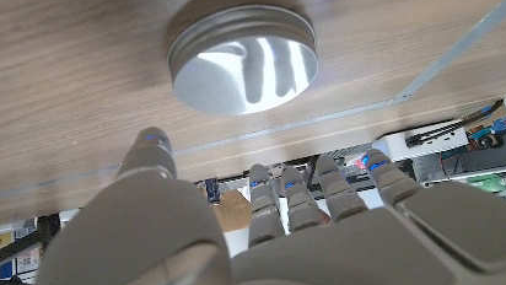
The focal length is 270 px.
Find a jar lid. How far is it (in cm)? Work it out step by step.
Position in the image: (245, 59)
Opposite edges: (170, 67), (314, 52)
Size in pixels = √((314 − 170)² + (67 − 52)²) = 145 px
Physical size ≈ 7.3 cm
Depth = focal length × physical size / size in pixels = 270 × 7.3 / 145 = 13.6 cm
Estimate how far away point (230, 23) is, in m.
0.121
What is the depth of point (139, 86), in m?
0.166
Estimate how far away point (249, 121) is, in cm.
27.2
